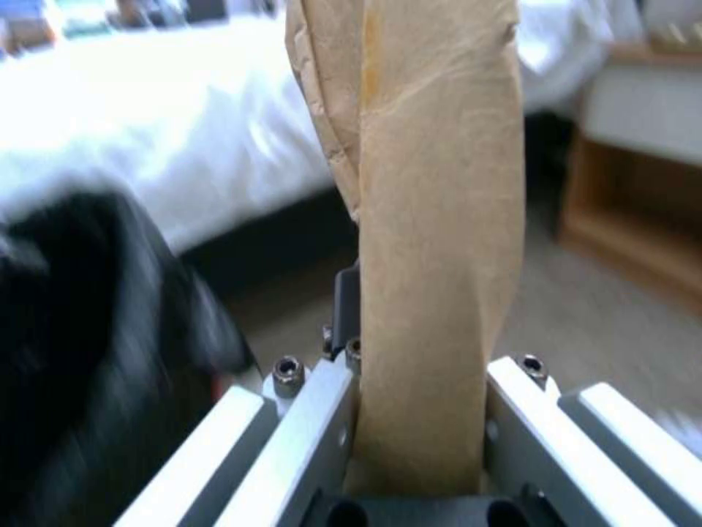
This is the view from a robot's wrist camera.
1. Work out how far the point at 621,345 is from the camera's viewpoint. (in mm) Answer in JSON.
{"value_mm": 789}
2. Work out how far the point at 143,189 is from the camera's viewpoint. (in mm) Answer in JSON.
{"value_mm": 555}
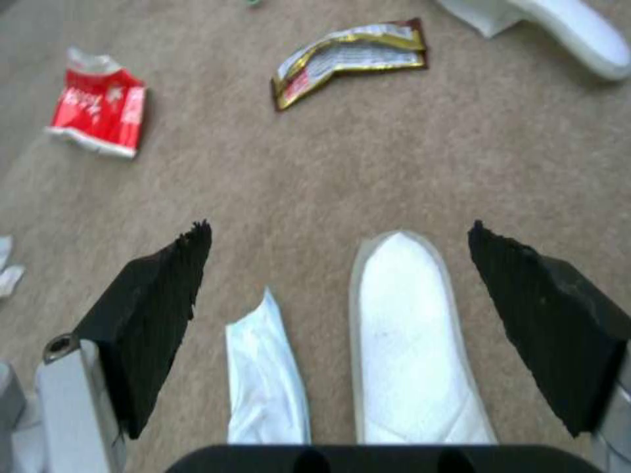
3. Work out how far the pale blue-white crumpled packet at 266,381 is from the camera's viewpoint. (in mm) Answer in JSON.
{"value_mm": 245}
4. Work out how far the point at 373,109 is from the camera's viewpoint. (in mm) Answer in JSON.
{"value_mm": 351}
